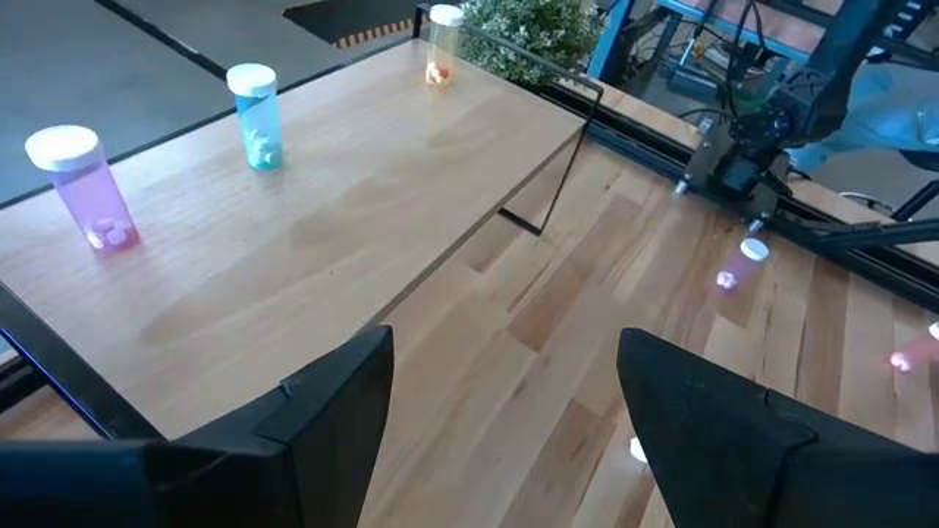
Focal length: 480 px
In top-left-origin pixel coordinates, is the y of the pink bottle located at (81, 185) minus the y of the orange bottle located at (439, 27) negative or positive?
positive
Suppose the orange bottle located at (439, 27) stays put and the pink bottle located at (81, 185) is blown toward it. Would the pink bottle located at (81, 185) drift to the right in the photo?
yes
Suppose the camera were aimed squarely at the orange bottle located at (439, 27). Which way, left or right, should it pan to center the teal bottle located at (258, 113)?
left
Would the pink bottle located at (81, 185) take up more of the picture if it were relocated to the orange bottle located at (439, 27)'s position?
no
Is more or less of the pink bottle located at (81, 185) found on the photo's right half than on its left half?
less
